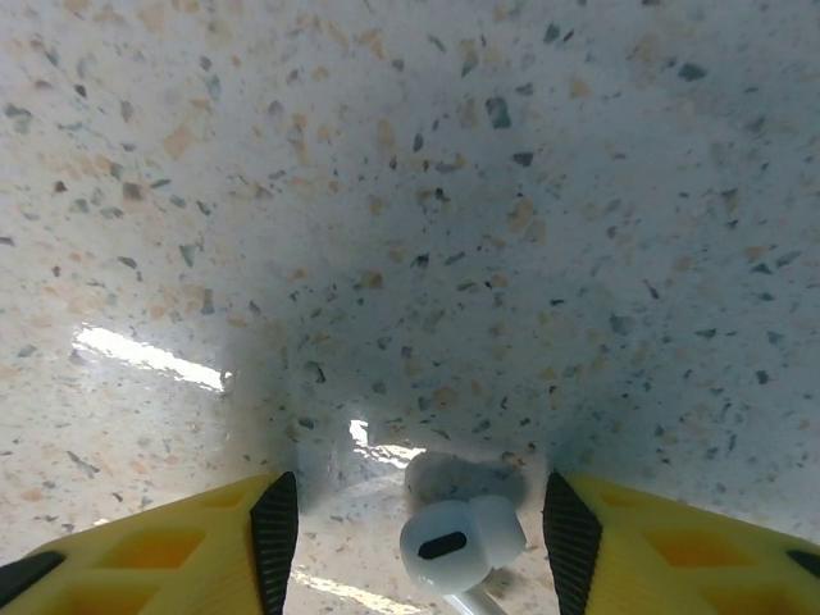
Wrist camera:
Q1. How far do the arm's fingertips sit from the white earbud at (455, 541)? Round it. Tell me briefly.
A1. About 0.01 m straight-line.

